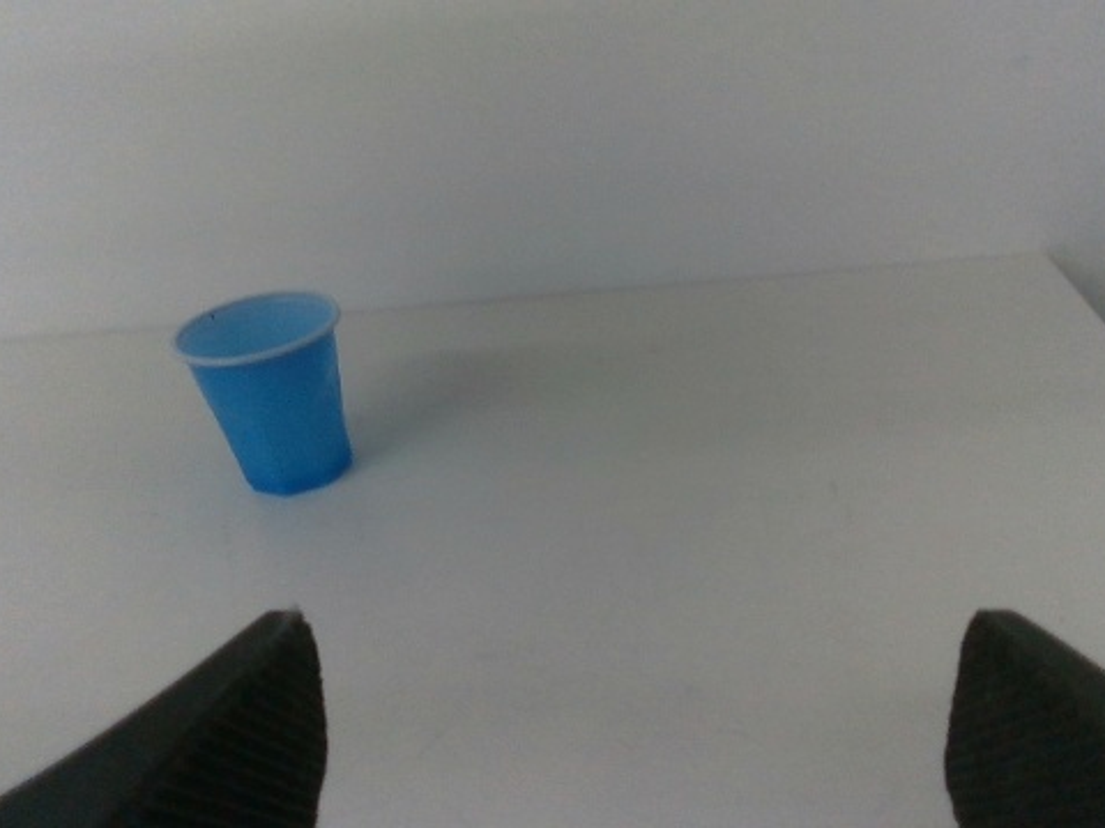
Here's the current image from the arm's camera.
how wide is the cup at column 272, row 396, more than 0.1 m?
no
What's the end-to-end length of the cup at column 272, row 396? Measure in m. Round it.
0.09 m
